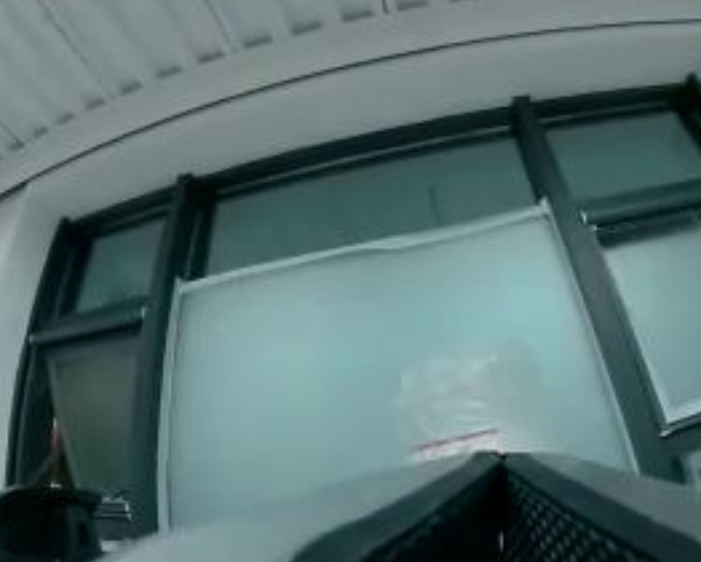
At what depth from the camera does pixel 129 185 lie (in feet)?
6.937

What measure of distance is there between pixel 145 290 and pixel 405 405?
5.821 ft

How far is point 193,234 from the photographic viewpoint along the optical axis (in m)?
1.990

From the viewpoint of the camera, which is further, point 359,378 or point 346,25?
point 346,25

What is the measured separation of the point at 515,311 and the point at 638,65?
1316 mm

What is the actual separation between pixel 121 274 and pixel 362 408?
155.5 cm

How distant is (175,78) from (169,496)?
1758 mm

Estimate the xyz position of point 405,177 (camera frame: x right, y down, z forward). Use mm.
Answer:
(236, -472, 1807)

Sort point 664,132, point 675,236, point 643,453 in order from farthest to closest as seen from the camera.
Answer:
point 664,132, point 675,236, point 643,453

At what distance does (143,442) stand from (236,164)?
1281mm

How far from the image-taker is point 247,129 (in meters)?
1.825

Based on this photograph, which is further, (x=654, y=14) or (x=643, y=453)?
(x=654, y=14)

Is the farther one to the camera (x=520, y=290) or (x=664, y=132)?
(x=664, y=132)

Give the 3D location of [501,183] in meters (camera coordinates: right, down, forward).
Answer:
(0.641, -0.432, 1.631)

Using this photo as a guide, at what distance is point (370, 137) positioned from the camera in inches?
71.80

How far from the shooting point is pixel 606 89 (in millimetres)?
1496

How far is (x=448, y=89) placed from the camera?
5.250ft

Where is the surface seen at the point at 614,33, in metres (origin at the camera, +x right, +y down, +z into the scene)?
(1.044, -1.076, 1.269)

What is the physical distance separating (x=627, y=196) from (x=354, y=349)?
1148 mm

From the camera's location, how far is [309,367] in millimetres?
1459

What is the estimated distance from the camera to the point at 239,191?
2.089 metres

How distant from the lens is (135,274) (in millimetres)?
2116

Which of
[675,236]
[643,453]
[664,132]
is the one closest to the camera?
[643,453]
